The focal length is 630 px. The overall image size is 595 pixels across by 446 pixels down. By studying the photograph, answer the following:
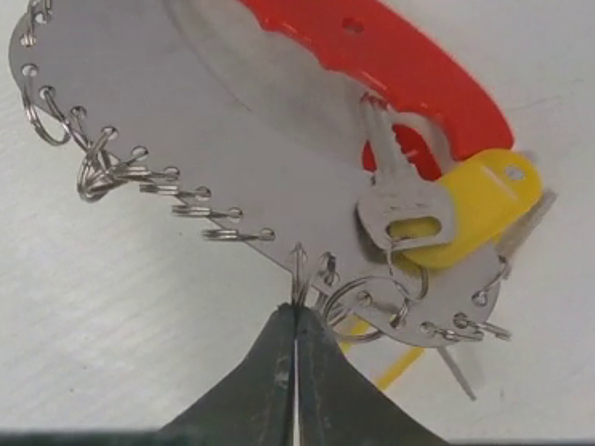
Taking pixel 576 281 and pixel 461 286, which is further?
pixel 576 281

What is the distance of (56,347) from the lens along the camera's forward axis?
0.211m

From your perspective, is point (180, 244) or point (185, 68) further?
point (180, 244)

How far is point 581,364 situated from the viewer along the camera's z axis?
0.220m

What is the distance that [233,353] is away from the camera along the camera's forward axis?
0.213 metres

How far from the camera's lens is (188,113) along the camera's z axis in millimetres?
171

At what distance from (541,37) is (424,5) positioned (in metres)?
0.040

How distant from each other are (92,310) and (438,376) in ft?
0.399

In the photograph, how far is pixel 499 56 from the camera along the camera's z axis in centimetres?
20.5

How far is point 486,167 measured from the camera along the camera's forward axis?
6.69 inches

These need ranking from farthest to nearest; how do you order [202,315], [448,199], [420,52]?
[202,315] > [420,52] > [448,199]

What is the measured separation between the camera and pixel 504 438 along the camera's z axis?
22.2cm

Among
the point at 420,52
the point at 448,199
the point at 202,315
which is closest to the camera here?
the point at 448,199

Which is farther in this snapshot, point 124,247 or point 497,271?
point 124,247

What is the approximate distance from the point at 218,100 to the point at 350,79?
0.163 feet

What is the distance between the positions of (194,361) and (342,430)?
143 millimetres

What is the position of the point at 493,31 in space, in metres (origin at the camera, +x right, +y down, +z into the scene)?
(0.063, -0.062, 0.204)

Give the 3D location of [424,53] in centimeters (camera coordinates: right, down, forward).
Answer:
(3.8, -5.0, 18.9)

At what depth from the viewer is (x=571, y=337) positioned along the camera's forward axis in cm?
21.9

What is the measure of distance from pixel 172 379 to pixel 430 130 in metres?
0.119

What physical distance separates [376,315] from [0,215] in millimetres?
128

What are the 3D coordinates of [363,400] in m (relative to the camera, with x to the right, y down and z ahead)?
(0.010, 0.026, 0.090)

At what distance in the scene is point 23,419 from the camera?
0.213 metres
